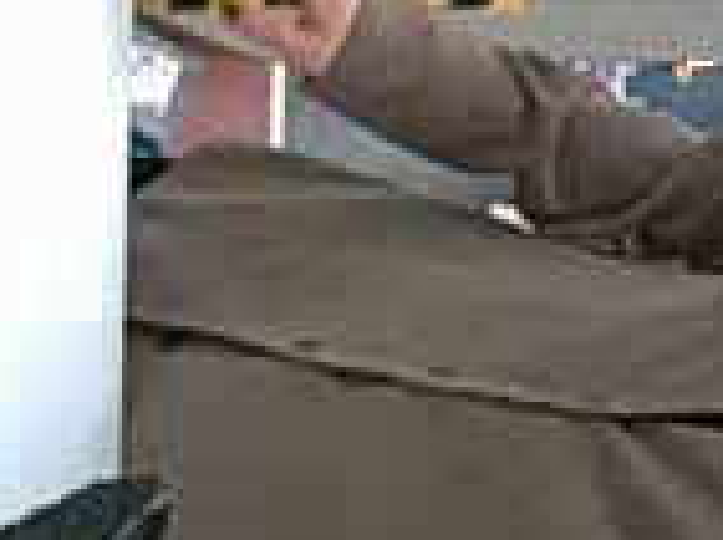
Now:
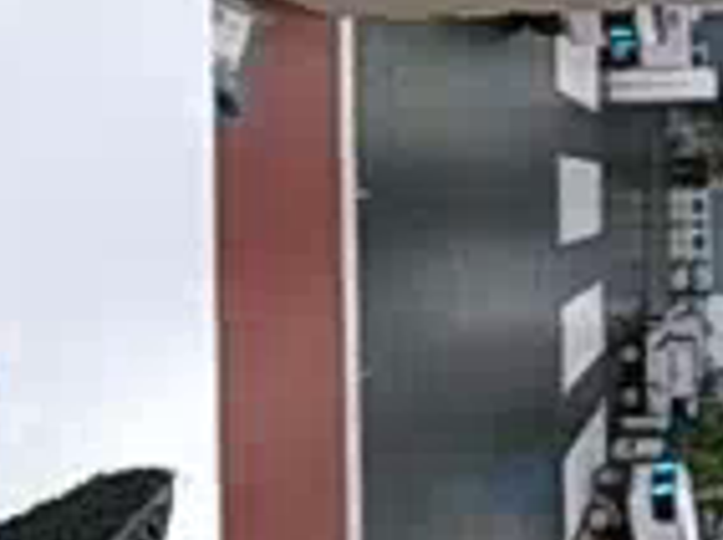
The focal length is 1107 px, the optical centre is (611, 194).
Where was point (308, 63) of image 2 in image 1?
[238, 107]
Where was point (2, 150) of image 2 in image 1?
out of view
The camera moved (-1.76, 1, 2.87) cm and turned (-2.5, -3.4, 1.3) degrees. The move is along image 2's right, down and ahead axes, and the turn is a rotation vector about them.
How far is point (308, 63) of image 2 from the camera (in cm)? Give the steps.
In image 1: (238, 107)
Lens distortion: small
With the camera's turn undone = (238, 107) rotated by (2.5, 3.4, -1.3) degrees = (306, 68)
Parallax in y = 68 − 63 = 5 px, too small to triangulate
Depth by eye ≈ 283.3 cm
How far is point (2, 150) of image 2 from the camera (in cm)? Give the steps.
In image 1: out of view, so can't triangulate
Depth by eye ≈ 41.0 cm
